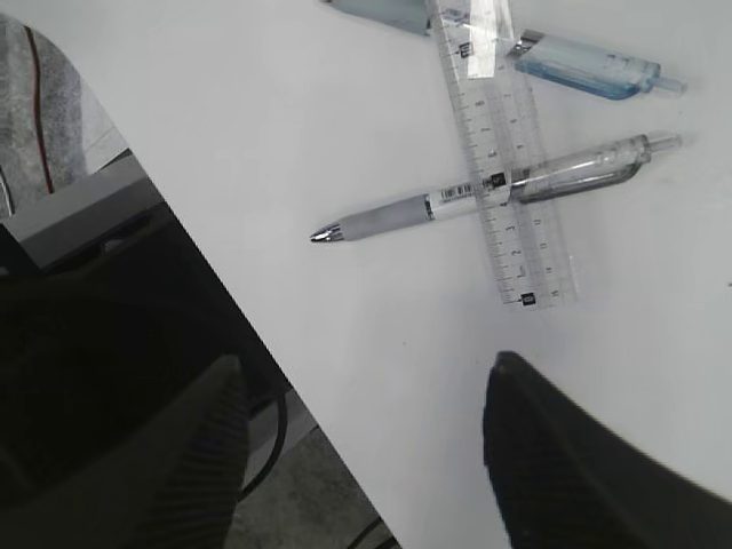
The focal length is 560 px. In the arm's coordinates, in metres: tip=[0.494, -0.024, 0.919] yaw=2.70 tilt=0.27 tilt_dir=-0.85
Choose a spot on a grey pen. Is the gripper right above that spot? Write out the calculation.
Grey pen: at (480, 192)
Spot straight below the gripper: (428, 224)
Gap right in the image ≈ 0.021 m
Gap up in the image ≈ 0.014 m
Image right, in the arm's axes = (cos(yaw), sin(yaw)) = (cos(2.70), sin(2.70)) = (-0.904, 0.427)
Image up, in the arm's axes = (-sin(yaw), cos(yaw)) = (-0.427, -0.904)
Move = gap right × image right + gap up × image up = 0.021 × (-0.904, 0.427) + 0.014 × (-0.427, -0.904) = (-0.025, -0.004) m
New position = tip + move = (0.494, -0.024) + (-0.025, -0.004) = (0.469, -0.028) m
Length of the move = √((-0.025)² + (-0.004)²) = 0.025 m
Lined up (within 0.02 m)? 0.025 ≥ 0.02, so no
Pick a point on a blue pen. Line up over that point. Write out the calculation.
Blue pen: at (595, 68)
Spot straight below the gripper: (428, 224)
Gap right in the image ≈ 0.058 m
Gap up in the image ≈ 0.062 m
Image right, in the arm's axes = (cos(yaw), sin(yaw)) = (cos(2.70), sin(2.70)) = (-0.904, 0.427)
Image up, in the arm's axes = (-sin(yaw), cos(yaw)) = (-0.427, -0.904)
Move = gap right × image right + gap up × image up = 0.058 × (-0.904, 0.427) + 0.062 × (-0.427, -0.904) = (-0.079, -0.031) m
New position = tip + move = (0.494, -0.024) + (-0.079, -0.031) = (0.415, -0.055) m
Length of the move = √((-0.079)² + (-0.031)²) = 0.085 m
Already lined up (within 0.02 m)? 0.085 ≥ 0.02, so no
